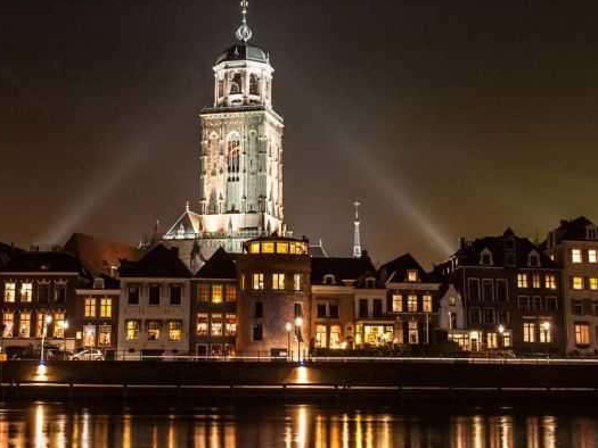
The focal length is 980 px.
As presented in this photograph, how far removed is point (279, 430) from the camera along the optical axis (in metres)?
40.7

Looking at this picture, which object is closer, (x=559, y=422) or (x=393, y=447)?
(x=393, y=447)

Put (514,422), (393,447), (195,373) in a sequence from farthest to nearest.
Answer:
(195,373)
(514,422)
(393,447)

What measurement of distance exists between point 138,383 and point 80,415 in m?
17.7

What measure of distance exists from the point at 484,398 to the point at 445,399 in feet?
7.92

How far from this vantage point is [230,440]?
36870 millimetres

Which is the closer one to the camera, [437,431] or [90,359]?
[437,431]

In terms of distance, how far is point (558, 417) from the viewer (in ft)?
158

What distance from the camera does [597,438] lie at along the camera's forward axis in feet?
127

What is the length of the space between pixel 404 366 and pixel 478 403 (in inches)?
408

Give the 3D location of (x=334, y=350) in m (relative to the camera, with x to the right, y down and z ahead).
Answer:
(2.71, 9.72, 75.24)

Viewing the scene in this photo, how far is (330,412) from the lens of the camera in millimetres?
50578

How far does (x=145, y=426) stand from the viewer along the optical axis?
138 feet

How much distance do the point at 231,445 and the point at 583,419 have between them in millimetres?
20548

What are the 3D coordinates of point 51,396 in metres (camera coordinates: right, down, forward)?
(-14.57, 10.19, 58.70)

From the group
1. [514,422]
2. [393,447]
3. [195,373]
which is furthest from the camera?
[195,373]

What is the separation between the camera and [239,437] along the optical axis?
38047 mm

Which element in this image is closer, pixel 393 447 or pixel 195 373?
pixel 393 447

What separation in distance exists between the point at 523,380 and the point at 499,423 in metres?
22.3

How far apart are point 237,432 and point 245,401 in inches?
659

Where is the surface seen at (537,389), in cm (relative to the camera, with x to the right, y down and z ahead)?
(1469, 1023, 6017)

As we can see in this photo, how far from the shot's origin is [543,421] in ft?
151

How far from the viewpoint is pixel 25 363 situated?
220ft
